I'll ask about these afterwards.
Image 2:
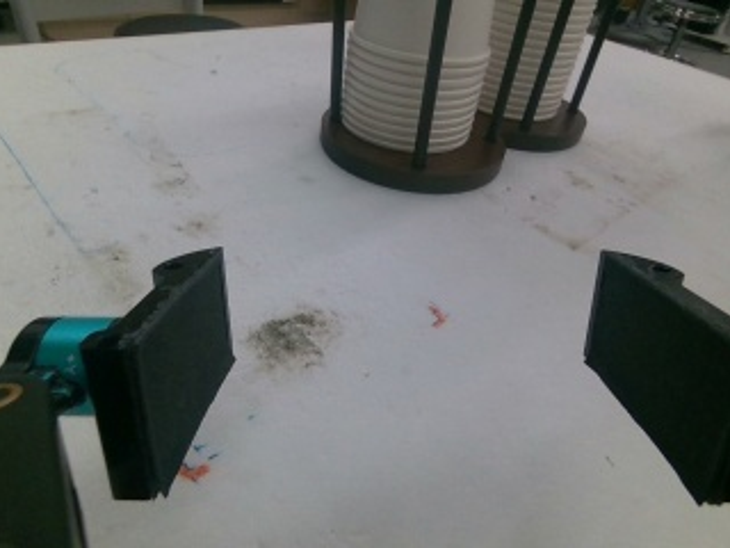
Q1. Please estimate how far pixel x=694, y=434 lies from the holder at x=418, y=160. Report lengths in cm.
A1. I'd say 19.4 centimeters.

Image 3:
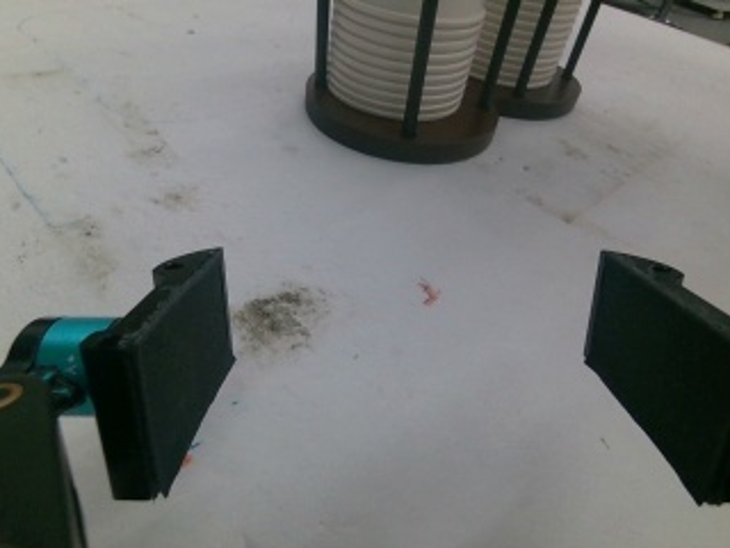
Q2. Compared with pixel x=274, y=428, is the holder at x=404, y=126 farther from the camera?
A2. yes

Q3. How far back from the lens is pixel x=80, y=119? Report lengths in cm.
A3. The depth is 23.2 centimeters.

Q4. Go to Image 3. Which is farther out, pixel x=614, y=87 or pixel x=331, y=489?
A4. Pixel x=614, y=87 is more distant.

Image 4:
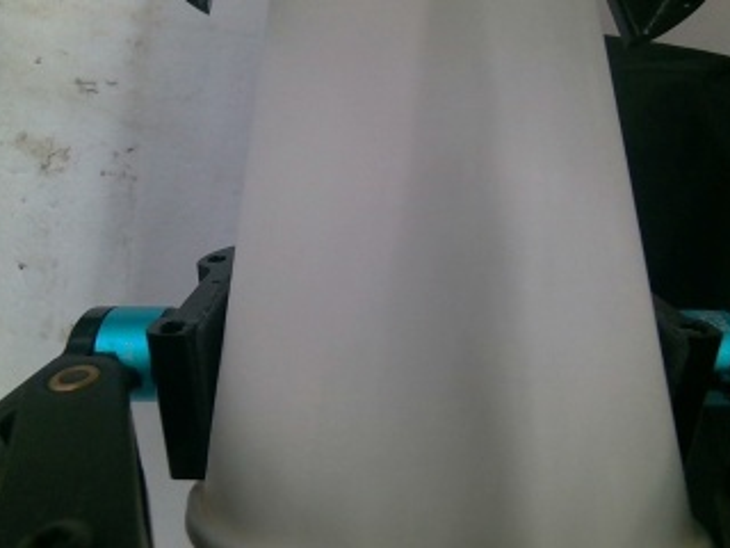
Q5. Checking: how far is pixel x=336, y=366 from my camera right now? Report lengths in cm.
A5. Depth: 6.4 centimeters.

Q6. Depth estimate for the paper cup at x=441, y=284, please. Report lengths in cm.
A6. Estimated at 6.4 centimeters.

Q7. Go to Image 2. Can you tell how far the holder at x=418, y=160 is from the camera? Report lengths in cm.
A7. The holder at x=418, y=160 sits about 25.0 centimeters away.

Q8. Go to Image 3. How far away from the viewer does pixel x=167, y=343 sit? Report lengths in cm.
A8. That's 7.7 centimeters.

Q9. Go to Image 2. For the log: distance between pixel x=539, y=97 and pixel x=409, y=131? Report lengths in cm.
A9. The distance is about 9.7 centimeters.

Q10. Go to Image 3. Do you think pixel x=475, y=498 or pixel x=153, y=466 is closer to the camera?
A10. Pretty sure it's pixel x=153, y=466.

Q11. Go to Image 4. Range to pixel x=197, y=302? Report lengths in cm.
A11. 8.4 centimeters, roughly.

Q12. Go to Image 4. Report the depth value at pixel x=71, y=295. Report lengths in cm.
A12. It's 18.8 centimeters away.

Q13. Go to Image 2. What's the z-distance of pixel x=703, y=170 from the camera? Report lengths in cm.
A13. 33.3 centimeters, roughly.

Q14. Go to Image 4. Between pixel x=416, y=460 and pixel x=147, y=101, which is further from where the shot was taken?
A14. pixel x=147, y=101

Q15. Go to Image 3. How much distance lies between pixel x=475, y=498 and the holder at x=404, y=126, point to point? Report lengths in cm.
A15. 17.1 centimeters or so.

